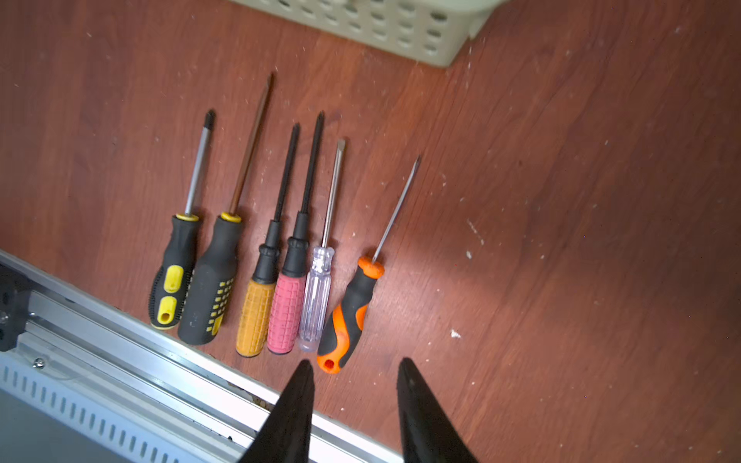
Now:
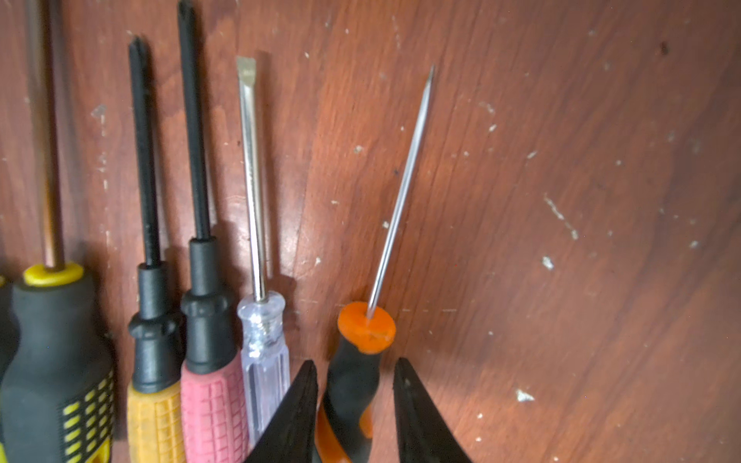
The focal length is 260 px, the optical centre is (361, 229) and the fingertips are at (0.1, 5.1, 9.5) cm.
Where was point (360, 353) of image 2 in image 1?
[366, 275]
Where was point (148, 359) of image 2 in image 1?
[263, 266]
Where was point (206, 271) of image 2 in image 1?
[301, 227]
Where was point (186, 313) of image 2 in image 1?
[290, 245]
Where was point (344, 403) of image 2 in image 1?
[352, 300]
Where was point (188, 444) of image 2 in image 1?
[274, 314]
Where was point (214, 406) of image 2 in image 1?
[292, 295]
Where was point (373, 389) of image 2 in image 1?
[369, 298]
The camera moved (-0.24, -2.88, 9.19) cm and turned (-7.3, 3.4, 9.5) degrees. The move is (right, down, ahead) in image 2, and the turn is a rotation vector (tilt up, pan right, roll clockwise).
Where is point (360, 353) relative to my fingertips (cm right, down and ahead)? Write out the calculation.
In image 1: (366, 275)
Lens distortion: small
Corrected for the turn = (366, 275) rotated by (7.3, -3.4, -9.5) degrees = (355, 241)
Parallax in y = 241 - 353 = -112 px
Pixels from centre = 241 - 229 = 12 px
Depth = (focal length · move down - pixels from centre · move ahead) / parallax = (260 · (-2.88) - 12 · 9.19) / (-112) = (-748.8 - 110.28) / (-112) = -859.08 / (-112) = 7.7 cm
Right of the camera ≈ 0.0 cm
Down from the camera ≈ 3.4 cm
From the fingertips = (right, down, depth) - fingertips = (0.0, 3.4, 7.7) - (0.1, 5.1, 9.5) = (-0.1, -1.7, -1.8) cm
Would closing now pinch that exact spot? no
